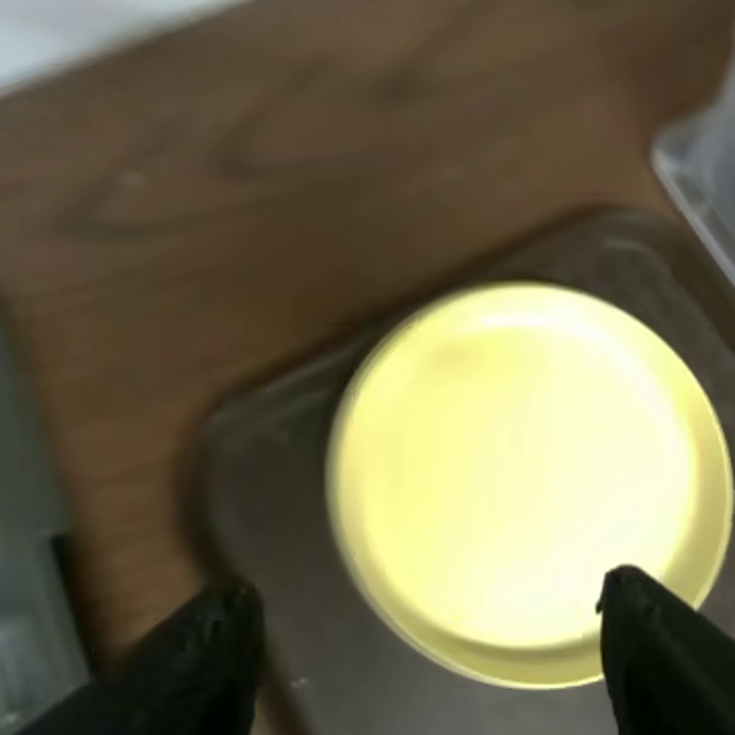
[request] How far ahead of the fingertips is the plate at (525, 480), measured along the gripper's pointing direction, in inches? Tell me briefly.
[reply] Around 7.7 inches to go.
[request] How far laterally do the gripper fingers have to travel to be aligned with the plate at (525, 480), in inches? Tell me briefly.
[reply] Approximately 2.0 inches right.
